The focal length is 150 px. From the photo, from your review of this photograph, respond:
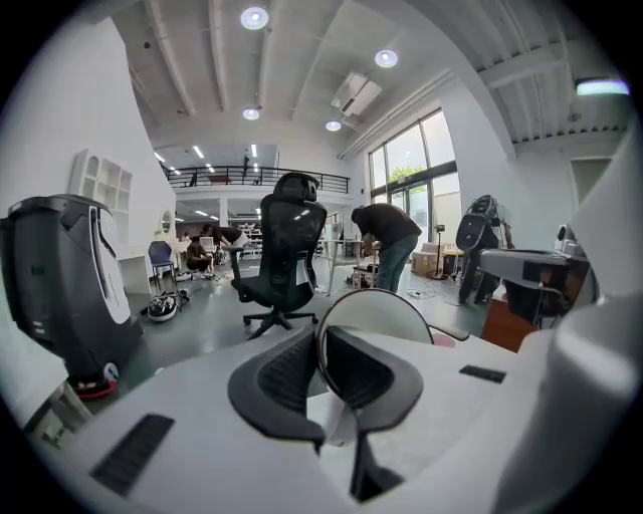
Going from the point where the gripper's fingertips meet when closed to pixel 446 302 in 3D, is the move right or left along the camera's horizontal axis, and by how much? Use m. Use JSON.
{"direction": "right", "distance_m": 1.599}

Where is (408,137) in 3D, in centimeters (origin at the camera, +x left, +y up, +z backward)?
(-286.3, 377.1, -374.2)

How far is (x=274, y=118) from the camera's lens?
15.348ft

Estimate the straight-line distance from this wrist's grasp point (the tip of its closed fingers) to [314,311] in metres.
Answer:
1.526

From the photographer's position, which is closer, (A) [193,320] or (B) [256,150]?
(A) [193,320]

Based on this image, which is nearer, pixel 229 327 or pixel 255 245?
pixel 229 327

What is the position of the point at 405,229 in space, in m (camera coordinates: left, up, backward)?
(-0.736, 0.209, -1.189)

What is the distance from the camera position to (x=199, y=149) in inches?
158.47

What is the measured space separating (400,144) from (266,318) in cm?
604.2

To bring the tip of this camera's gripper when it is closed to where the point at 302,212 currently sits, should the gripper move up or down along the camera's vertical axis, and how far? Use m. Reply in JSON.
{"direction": "up", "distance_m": 0.299}

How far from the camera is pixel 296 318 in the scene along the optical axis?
137.8 cm

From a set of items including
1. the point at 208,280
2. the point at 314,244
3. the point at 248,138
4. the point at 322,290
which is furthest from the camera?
the point at 248,138

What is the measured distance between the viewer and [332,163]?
6.065m

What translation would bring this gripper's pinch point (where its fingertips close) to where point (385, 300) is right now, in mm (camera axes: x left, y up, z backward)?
(-46, 15, -5)

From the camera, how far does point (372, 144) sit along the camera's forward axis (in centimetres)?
473.9

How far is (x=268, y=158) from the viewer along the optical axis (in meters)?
5.328

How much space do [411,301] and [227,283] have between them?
9.507 ft

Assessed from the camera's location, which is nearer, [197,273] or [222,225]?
[197,273]

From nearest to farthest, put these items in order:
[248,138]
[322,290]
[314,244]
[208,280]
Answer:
[314,244]
[322,290]
[208,280]
[248,138]

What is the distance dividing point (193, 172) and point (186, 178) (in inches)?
13.90

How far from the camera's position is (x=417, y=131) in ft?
11.105

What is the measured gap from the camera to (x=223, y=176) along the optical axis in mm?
4660

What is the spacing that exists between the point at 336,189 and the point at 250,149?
3.888 metres

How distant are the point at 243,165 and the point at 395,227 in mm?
6173

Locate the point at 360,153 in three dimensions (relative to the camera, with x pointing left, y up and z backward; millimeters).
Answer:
(-1683, 4175, -5484)

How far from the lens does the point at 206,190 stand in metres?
4.386

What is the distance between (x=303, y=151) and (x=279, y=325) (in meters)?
6.478
